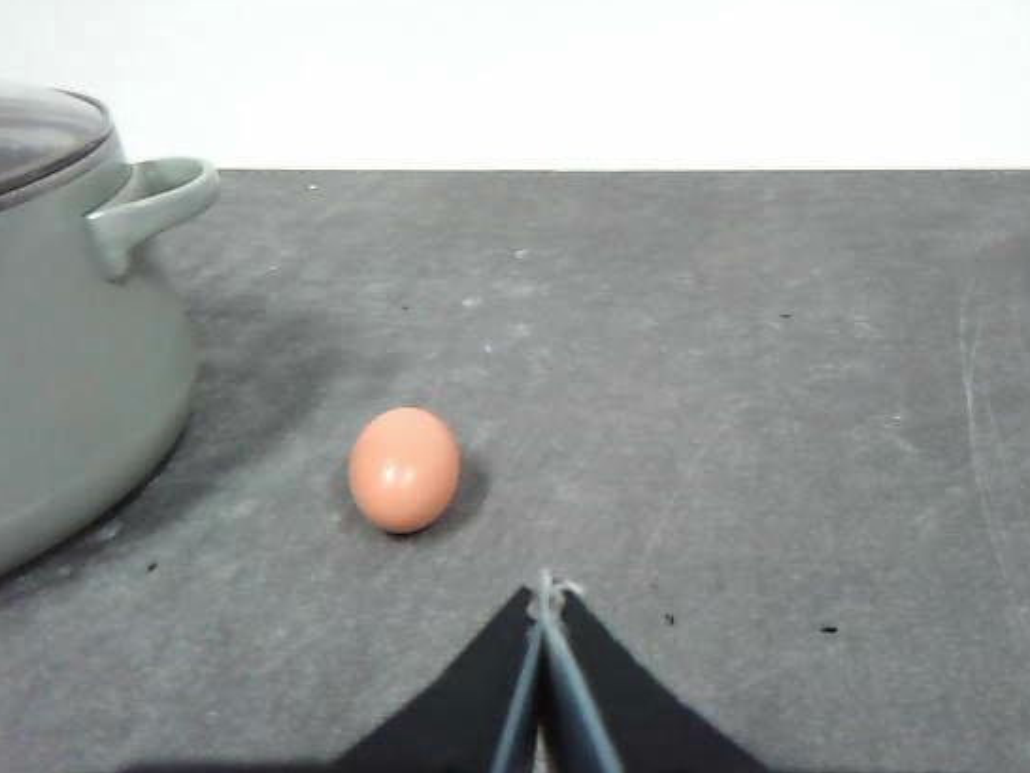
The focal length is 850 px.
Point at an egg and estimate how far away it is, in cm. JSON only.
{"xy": [404, 468], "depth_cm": 31.6}
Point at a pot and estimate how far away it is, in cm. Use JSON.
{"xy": [36, 347], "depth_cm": 28.7}
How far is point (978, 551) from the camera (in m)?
0.311
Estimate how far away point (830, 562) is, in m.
0.310
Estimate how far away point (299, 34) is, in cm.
70.3
